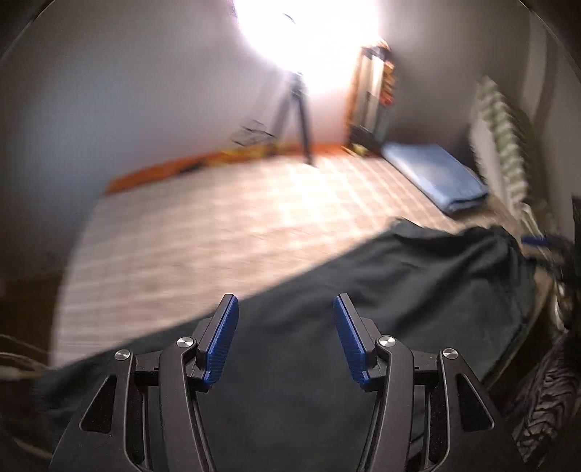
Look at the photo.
Of the surface at [393, 66] and the surface at [399, 121], the one with the larger depth is the surface at [399, 121].
Compared with the surface at [158, 242], the surface at [246, 78] is farther from the lens by 5.3 cm.
Straight-line distance, the surface at [126, 172] to the surface at [246, 78]: 34.9 cm.
Looking at the surface at [147, 203] and the surface at [126, 172], what sits nearer the lens is the surface at [147, 203].
Taking depth into account, the surface at [158, 242] and the surface at [147, 203] are 11.8 cm apart.
The distance of the surface at [393, 66] from the surface at [399, 121] is about 16.5 cm.
As far as I can tell, the surface at [274, 201] is 36.1 cm from the camera.
